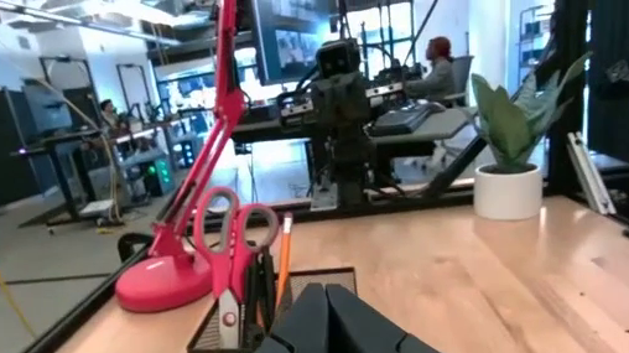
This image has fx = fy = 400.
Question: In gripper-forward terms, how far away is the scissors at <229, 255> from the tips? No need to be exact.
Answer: 0.20 m

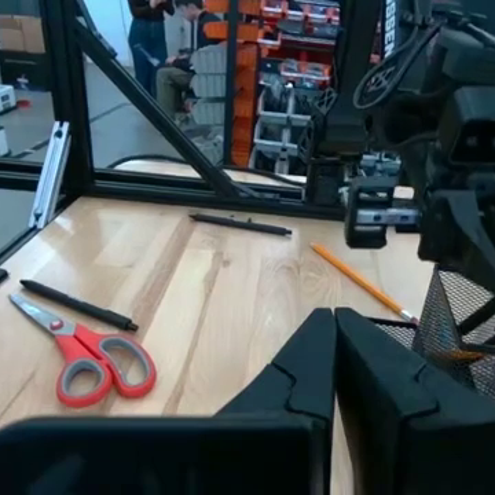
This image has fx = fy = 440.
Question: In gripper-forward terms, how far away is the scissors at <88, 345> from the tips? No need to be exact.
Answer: 0.22 m

